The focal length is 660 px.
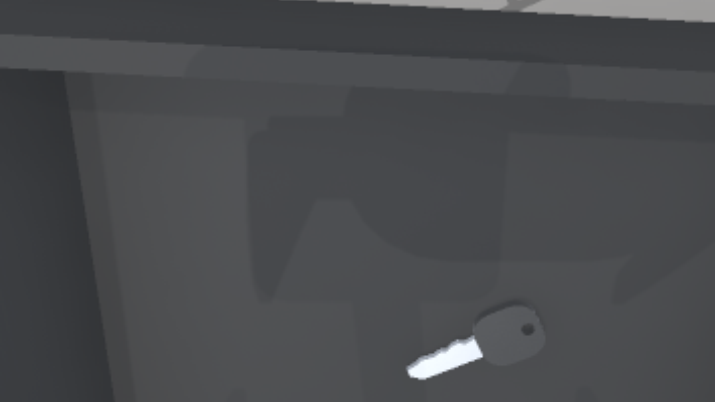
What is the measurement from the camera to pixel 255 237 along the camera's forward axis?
0.179 meters

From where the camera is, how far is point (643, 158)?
6.56 inches

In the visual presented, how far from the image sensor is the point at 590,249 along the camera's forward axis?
177 mm

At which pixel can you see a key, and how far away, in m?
(489, 340), 0.187 m

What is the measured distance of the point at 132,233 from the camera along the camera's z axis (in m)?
0.180

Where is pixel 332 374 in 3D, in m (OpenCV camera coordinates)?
(-0.008, 0.053, 0.197)

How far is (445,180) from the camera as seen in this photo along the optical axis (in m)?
0.171

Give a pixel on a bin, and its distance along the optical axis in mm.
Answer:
(419,217), 175 mm

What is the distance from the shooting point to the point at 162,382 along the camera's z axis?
200mm

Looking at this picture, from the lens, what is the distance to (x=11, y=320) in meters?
0.142

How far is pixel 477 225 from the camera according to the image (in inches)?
6.91
